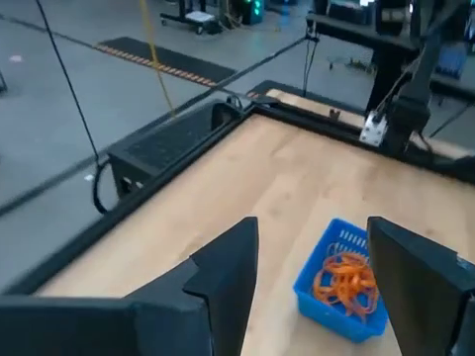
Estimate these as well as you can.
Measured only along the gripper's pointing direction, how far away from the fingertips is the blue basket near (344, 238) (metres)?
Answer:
0.340
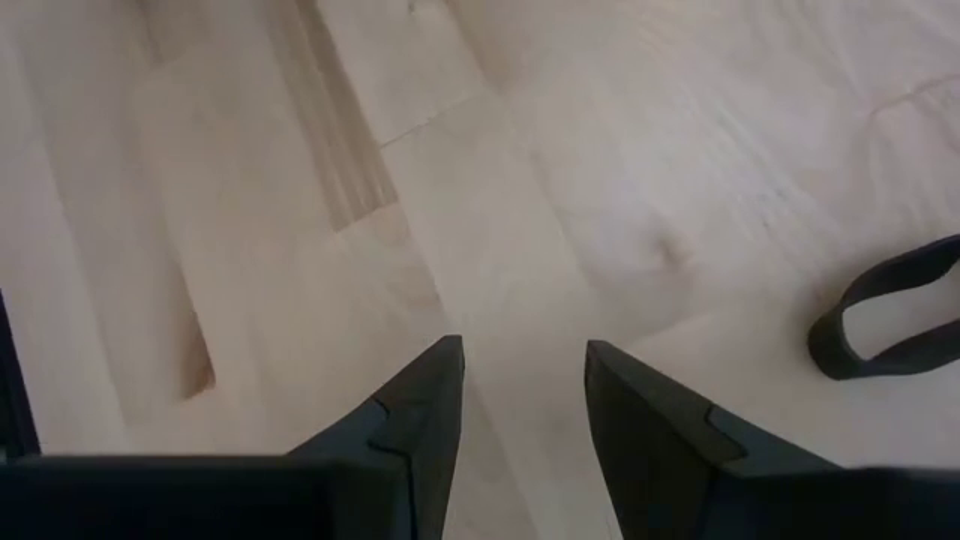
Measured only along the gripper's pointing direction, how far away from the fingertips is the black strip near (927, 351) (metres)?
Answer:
0.014
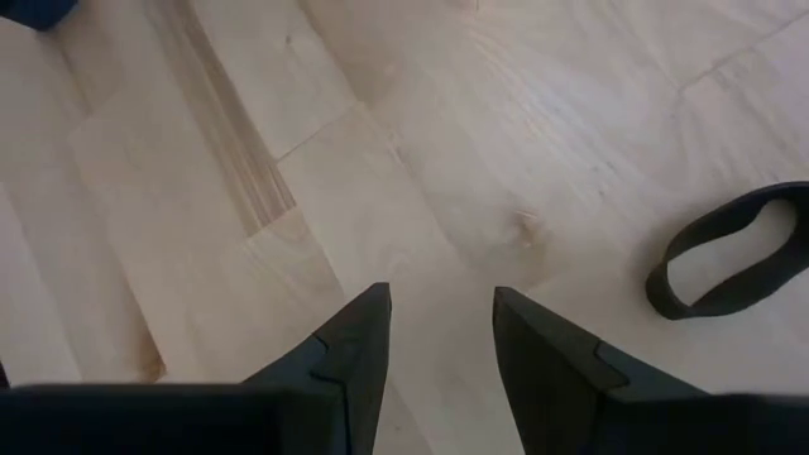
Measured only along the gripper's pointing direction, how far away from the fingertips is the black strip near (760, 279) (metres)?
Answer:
0.015
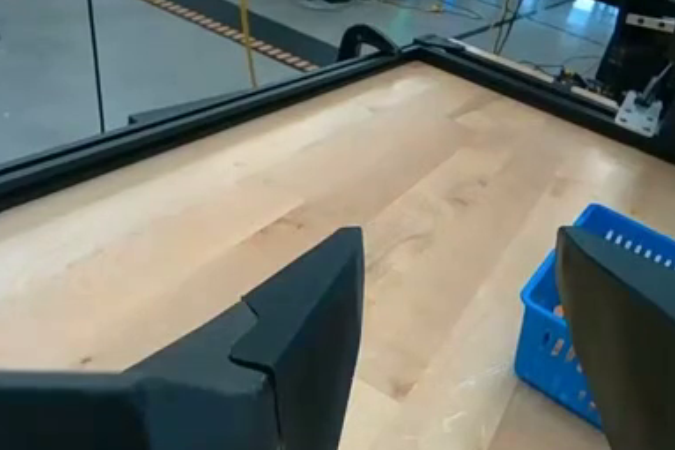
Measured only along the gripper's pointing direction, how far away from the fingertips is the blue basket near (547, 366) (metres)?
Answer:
0.149
